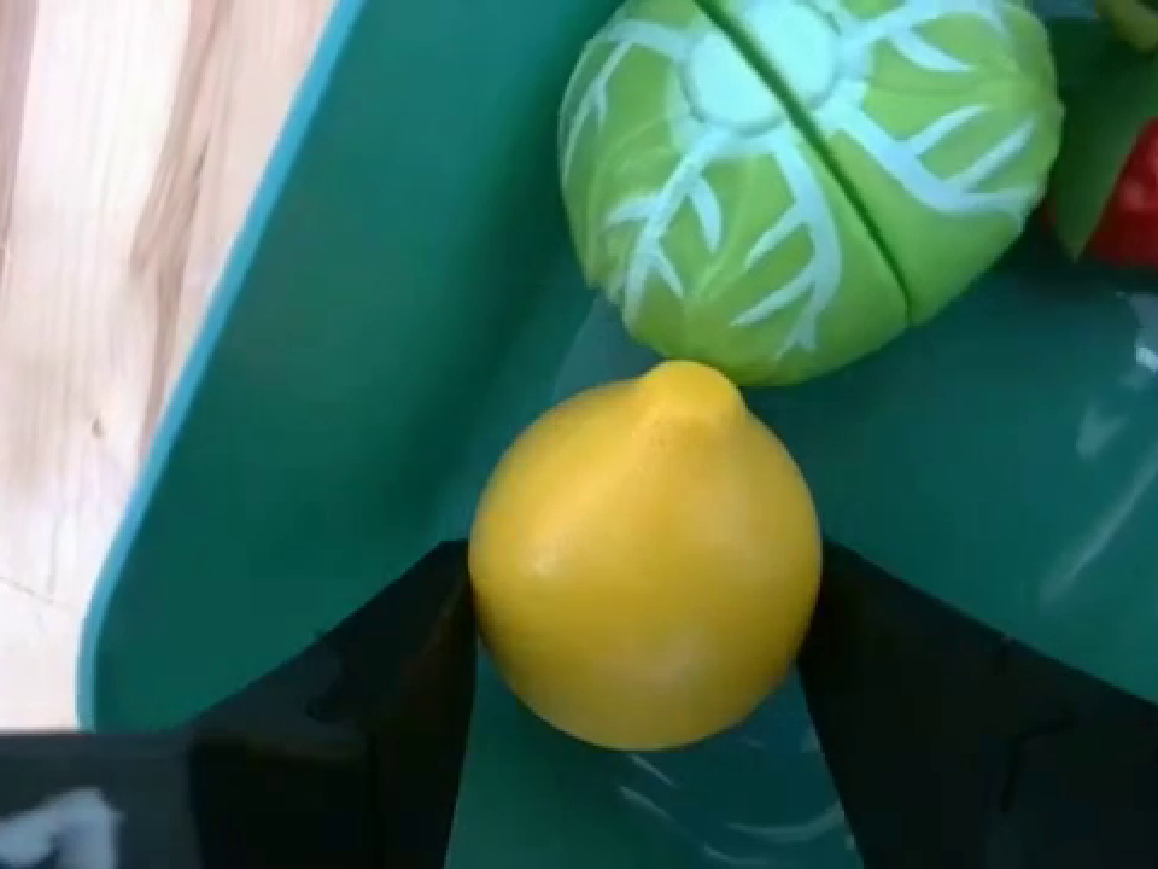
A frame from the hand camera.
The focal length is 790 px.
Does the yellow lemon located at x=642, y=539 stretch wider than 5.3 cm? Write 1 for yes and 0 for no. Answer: 0
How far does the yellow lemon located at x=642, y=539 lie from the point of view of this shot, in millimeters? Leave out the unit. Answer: 83
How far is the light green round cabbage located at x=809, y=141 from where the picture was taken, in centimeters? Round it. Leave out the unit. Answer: 8
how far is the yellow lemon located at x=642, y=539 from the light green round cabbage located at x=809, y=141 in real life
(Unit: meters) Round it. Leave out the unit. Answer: 0.04
